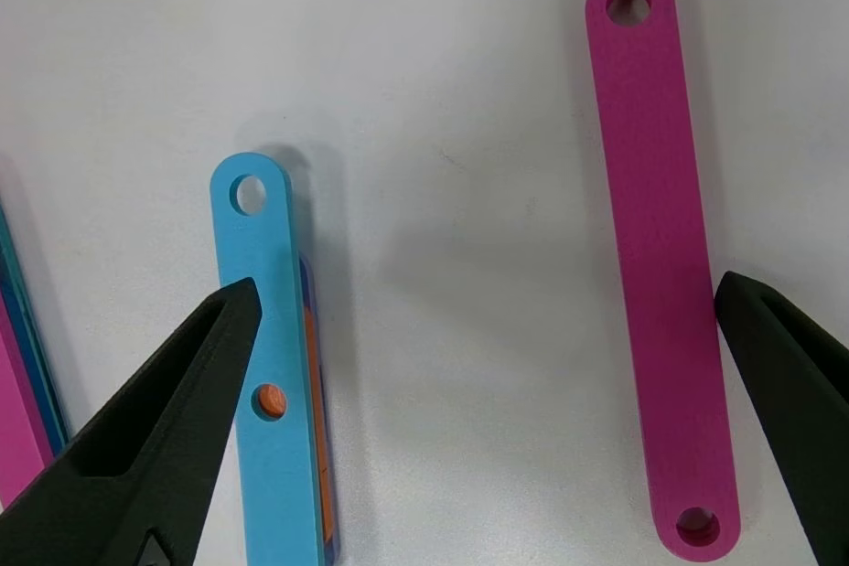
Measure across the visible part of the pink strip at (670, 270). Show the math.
True span ≈ 1.8 cm
Opposite edges: (621, 277), (708, 265)
Span in the image = √((708 − 621)² + (277 − 265)²) = 88 px
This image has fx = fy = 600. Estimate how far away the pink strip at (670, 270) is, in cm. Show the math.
Depth = focal length × true span ÷ span in the image = 600 × 1.8 ÷ 88 = 12.3 cm
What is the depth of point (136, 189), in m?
0.16
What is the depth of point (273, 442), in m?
0.15
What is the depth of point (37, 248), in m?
0.17
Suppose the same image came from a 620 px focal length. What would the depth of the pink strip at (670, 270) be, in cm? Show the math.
Depth = focal length × true span ÷ span in the image = 620 × 1.8 ÷ 88 = 12.7 cm
